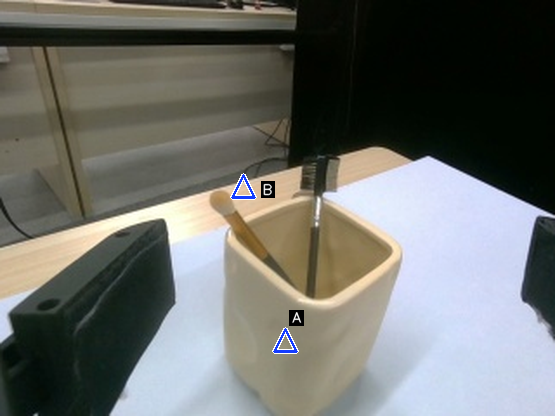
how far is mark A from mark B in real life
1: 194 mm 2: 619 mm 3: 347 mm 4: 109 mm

3: 347 mm

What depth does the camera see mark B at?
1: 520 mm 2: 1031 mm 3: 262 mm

1: 520 mm

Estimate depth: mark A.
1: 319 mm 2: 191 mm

2: 191 mm

